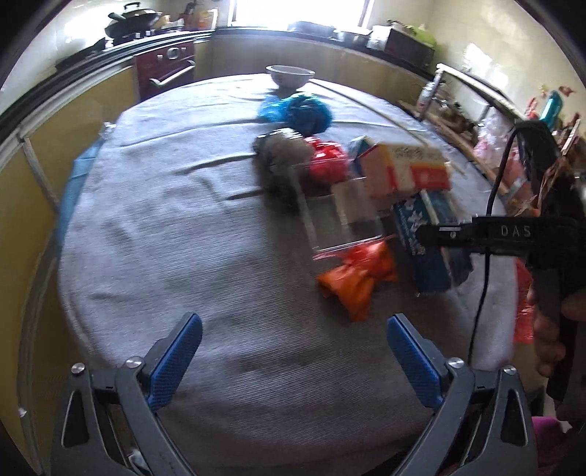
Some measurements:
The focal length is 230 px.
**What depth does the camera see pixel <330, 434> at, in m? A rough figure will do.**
0.12 meters

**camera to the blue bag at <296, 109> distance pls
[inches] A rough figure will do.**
11 inches

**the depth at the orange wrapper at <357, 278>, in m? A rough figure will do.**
0.16 meters

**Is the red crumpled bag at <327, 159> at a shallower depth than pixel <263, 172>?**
yes

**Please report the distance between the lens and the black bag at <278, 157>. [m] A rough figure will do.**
0.19 meters

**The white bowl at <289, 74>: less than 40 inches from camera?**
yes

